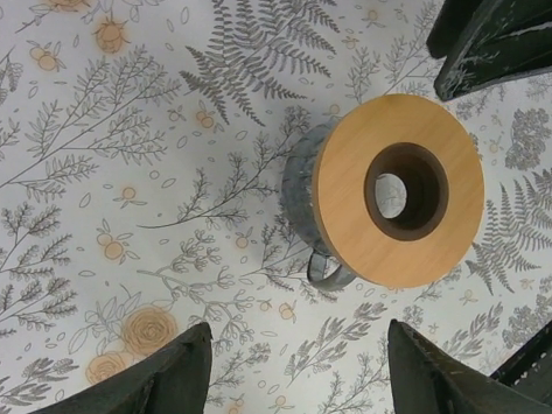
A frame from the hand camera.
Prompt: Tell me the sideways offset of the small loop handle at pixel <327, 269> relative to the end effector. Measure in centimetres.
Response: 2.2 right

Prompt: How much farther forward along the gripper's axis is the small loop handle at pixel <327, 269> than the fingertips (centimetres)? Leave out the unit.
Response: 17.2

